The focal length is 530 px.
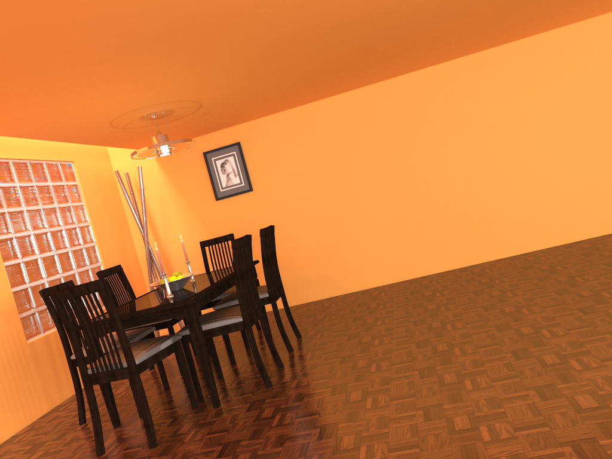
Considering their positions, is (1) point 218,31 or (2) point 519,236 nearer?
(1) point 218,31

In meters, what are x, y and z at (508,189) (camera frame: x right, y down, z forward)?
(1.69, -0.33, 4.43)

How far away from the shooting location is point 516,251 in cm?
447

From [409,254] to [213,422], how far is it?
102 inches

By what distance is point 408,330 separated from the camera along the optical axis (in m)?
3.14

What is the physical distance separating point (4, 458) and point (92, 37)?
2.22 m

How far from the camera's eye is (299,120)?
15.3 ft

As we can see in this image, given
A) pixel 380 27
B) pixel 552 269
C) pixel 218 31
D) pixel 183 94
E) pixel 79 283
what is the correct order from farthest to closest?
pixel 79 283 → pixel 552 269 → pixel 183 94 → pixel 380 27 → pixel 218 31

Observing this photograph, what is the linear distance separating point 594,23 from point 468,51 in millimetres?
1016

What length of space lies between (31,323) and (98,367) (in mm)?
1381

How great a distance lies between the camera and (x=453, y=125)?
4453mm

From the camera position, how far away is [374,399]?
7.49ft

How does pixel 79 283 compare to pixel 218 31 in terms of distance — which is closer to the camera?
pixel 218 31

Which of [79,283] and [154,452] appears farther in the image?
[79,283]

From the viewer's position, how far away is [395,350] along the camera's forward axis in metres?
2.85

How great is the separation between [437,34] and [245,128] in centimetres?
197

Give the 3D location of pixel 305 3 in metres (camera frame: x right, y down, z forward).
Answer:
(0.00, -0.96, 2.26)

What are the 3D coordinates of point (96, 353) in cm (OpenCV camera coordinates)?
(-97, 57, 245)

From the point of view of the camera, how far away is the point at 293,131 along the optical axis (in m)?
4.69

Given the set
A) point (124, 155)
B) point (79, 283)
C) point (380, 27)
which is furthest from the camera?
point (124, 155)

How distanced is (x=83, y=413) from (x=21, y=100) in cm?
173

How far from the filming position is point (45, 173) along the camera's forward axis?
13.3 ft

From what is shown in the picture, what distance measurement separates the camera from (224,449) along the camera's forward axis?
2183 millimetres
